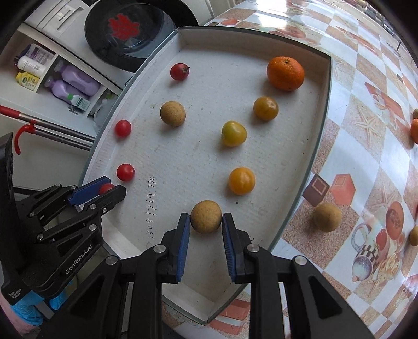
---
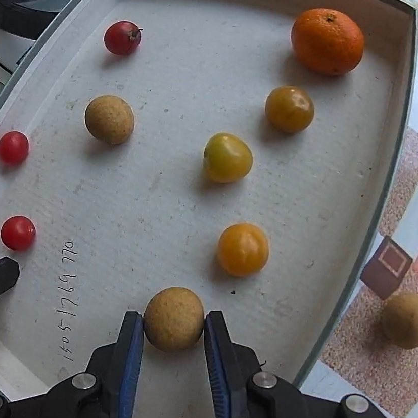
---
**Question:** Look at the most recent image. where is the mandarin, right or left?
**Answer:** right

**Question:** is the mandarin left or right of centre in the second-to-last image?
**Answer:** right

